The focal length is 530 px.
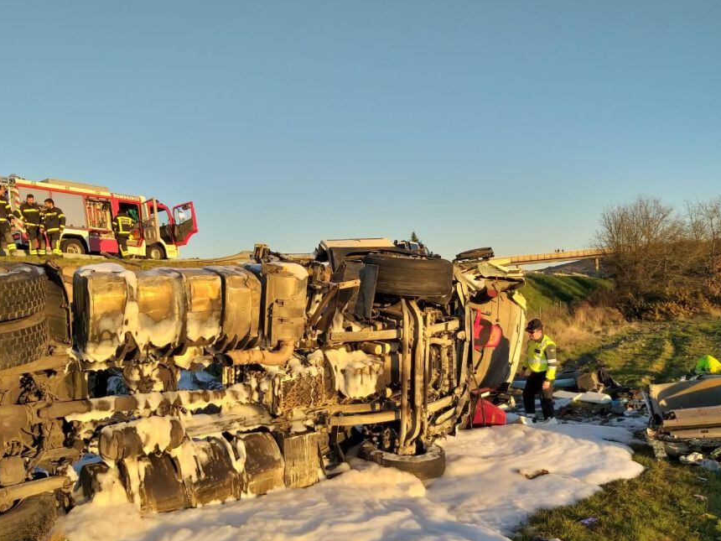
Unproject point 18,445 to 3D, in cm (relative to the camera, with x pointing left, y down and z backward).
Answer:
(195, 100, -296)

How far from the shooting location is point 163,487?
347 cm

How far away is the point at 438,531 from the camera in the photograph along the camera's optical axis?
3474 mm

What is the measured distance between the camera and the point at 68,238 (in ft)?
50.6

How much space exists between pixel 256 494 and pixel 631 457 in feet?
12.9

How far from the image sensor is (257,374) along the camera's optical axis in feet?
13.9

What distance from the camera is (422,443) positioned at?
4.92 meters

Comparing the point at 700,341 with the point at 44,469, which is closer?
the point at 44,469

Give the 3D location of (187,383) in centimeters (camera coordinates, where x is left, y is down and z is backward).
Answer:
(177, 117, -537)

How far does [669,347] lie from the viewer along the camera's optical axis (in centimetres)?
1383

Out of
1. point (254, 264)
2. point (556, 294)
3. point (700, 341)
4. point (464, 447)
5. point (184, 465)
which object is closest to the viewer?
point (184, 465)

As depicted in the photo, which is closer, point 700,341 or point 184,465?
point 184,465

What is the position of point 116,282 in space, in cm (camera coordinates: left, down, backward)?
(157, 8, -340)

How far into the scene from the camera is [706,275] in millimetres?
23882

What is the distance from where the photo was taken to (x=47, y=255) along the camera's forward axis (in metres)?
12.9

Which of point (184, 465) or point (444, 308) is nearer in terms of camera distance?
point (184, 465)

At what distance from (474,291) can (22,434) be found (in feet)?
15.0

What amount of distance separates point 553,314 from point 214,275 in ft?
69.6

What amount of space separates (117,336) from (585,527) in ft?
11.6

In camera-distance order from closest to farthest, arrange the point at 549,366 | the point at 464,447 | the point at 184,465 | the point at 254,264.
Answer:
the point at 184,465 → the point at 254,264 → the point at 464,447 → the point at 549,366

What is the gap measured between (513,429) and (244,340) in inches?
144

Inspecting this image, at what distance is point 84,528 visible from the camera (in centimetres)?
297

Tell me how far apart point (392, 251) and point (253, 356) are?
1.87 m
